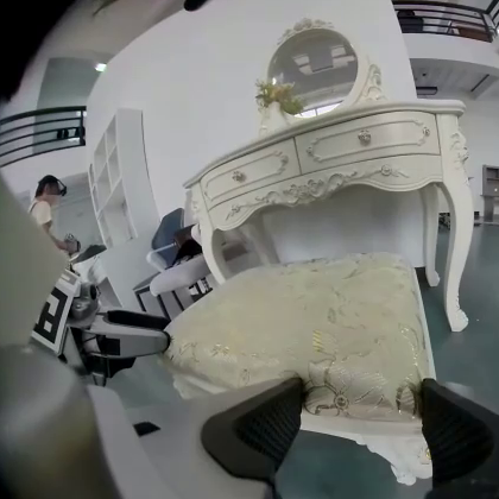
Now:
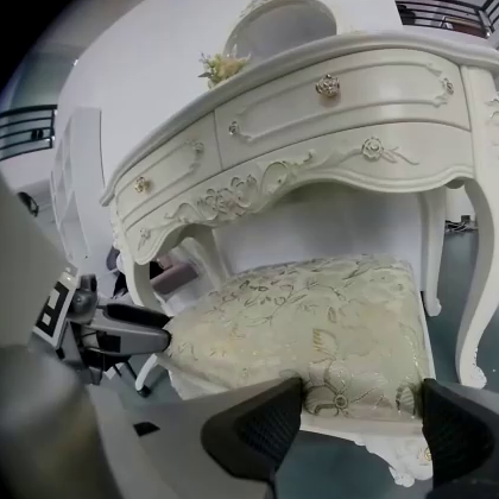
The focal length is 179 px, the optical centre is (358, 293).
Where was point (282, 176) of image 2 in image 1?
[339, 181]
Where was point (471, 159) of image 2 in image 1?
[440, 171]
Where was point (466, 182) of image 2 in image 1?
[439, 183]
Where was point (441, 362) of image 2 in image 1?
[437, 314]
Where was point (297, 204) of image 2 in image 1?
[331, 199]
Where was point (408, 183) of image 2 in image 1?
[404, 186]
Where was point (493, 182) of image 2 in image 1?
[454, 183]
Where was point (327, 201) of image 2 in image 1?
[353, 196]
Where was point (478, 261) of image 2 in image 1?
[450, 230]
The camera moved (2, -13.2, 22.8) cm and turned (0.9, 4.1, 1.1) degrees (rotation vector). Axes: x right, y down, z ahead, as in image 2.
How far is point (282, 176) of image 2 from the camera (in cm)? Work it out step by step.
Match in image 1: (339, 181)
Lens distortion: too large to triangulate
Depth ≈ 22.2 cm
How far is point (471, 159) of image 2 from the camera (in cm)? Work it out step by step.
Match in image 1: (440, 171)
Lens distortion: too large to triangulate
Depth ≈ 20.3 cm
